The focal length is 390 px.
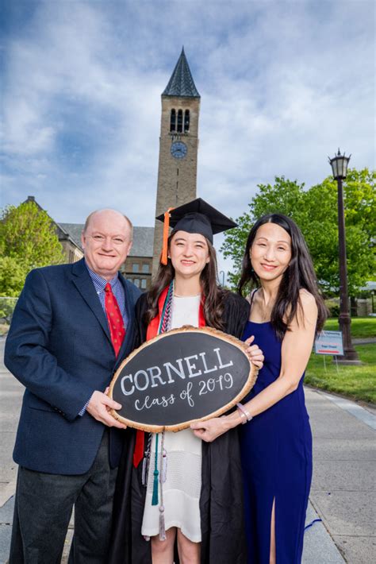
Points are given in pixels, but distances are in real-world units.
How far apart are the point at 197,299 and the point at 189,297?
0.05 m

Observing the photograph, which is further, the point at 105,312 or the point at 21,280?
the point at 21,280

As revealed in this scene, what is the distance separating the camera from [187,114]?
4753 cm

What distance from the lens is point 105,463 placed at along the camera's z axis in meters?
2.24

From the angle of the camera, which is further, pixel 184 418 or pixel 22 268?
pixel 22 268

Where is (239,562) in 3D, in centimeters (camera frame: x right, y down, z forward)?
(29, 155, 217)

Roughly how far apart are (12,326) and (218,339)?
1136 millimetres

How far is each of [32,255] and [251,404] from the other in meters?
33.6

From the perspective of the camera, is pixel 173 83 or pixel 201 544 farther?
pixel 173 83

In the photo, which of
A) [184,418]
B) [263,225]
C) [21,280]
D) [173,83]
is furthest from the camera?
[173,83]

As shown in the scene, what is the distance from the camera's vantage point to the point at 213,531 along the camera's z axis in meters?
2.09

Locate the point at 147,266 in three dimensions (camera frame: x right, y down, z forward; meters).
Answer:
(-7.77, -2.94, 74.50)

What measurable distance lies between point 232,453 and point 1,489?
8.81 feet

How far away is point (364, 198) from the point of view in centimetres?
2698

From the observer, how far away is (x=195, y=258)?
8.01 ft

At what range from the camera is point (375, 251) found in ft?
82.5

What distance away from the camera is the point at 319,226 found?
2019 cm

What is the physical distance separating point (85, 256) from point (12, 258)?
2944 centimetres

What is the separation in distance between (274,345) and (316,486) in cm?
240

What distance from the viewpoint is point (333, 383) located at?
8.76 metres

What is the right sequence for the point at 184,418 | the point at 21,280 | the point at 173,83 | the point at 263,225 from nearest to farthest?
the point at 184,418 → the point at 263,225 → the point at 21,280 → the point at 173,83

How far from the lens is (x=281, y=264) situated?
93.7 inches

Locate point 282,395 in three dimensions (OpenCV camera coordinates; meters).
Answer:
(0.52, 0.63, 2.16)
